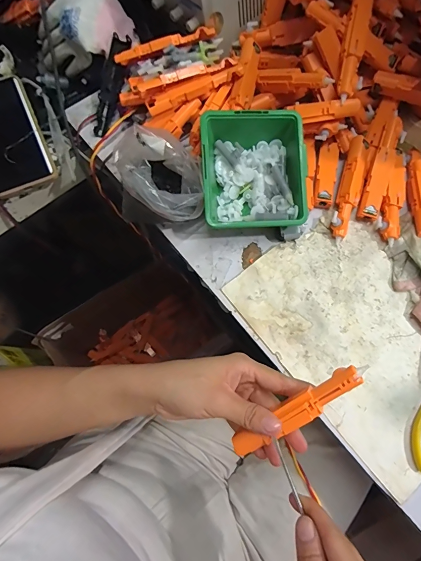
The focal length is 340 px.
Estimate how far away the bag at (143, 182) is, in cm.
36.3
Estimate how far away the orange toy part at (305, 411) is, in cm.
27.0
